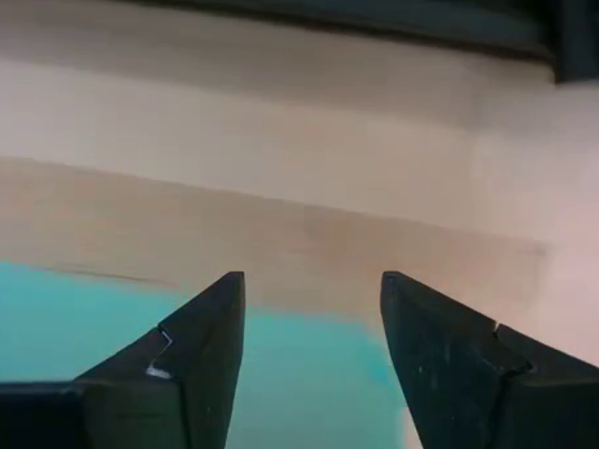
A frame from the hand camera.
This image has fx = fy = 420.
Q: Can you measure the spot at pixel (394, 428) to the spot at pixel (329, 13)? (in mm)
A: 138 mm
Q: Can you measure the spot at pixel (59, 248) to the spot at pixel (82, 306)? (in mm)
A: 22 mm
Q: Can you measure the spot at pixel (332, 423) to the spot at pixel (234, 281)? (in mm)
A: 84 mm
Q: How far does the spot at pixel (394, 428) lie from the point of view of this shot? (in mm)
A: 153 mm
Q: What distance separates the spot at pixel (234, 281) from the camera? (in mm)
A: 99 mm
